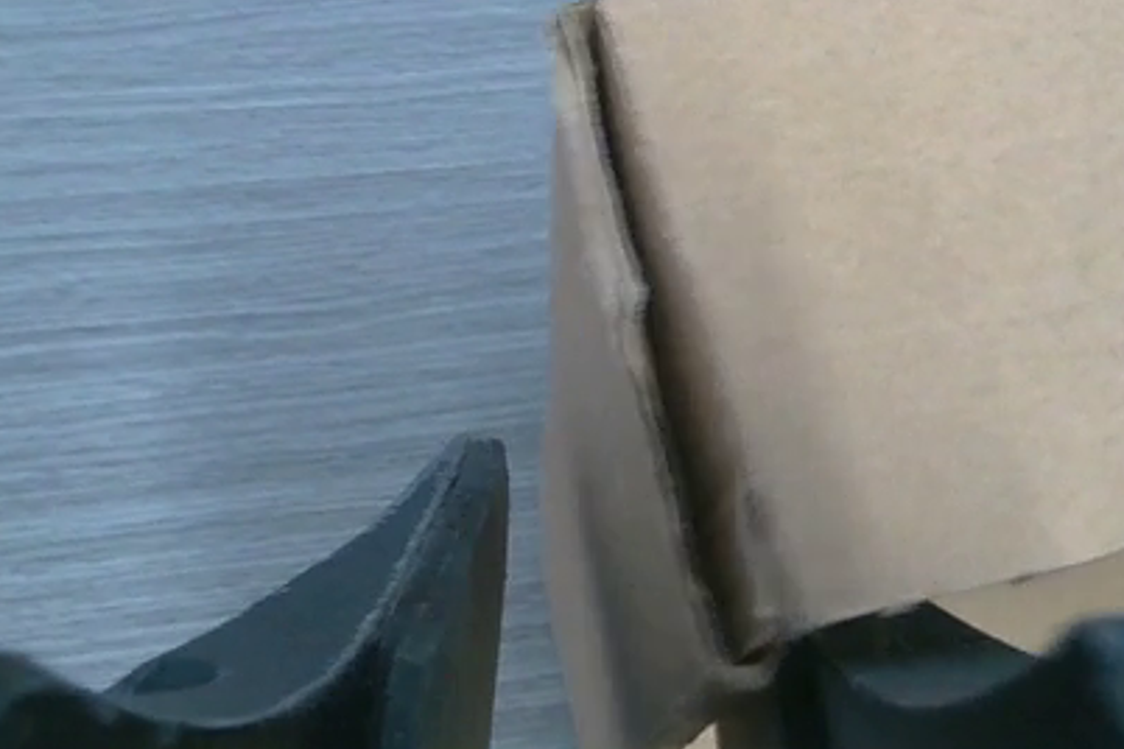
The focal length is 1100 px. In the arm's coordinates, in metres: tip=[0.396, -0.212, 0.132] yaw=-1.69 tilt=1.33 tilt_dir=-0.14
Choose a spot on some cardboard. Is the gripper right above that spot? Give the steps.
Cardboard: pixel (988, 266)
Going straight down, the gripper lands at: (601, 478)
Gap right in the image ≈ 0.025 m
Gap up in the image ≈ -0.004 m
Image right, in the arm's axes = (cos(yaw), sin(yaw)) = (cos(-1.69), sin(-1.69)) = (-0.119, -0.993)
Image up, in the arm's axes = (-sin(yaw), cos(yaw)) = (0.993, -0.119)
Move = gap right * image right + gap up * image up = 0.025 * (-0.119, -0.993) + (-0.004) * (0.993, -0.119) = (-0.007, -0.024) m
New position = tip + move = (0.396, -0.212) + (-0.007, -0.024) = (0.389, -0.236) m
Length of the move = sqrt((-0.007)^2 + (-0.024)^2) = 0.025 m
Lined up (within 0.02 m)? 0.025 >= 0.02, so no
